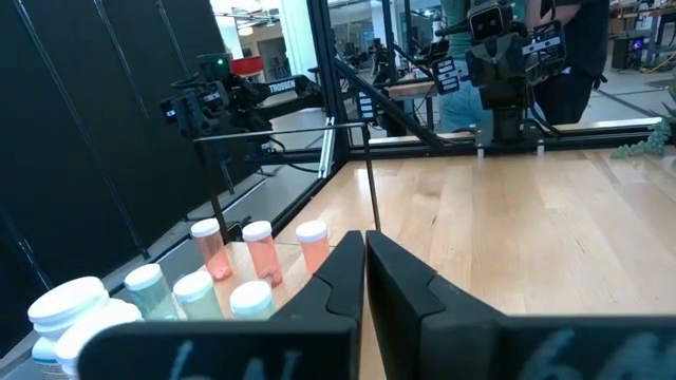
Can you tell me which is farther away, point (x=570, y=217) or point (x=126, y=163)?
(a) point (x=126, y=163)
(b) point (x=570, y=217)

a

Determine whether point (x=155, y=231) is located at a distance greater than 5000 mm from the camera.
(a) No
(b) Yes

a

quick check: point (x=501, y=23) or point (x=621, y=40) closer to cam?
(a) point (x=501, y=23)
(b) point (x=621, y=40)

a

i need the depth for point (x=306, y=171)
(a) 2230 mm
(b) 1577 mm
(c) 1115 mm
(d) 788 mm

d

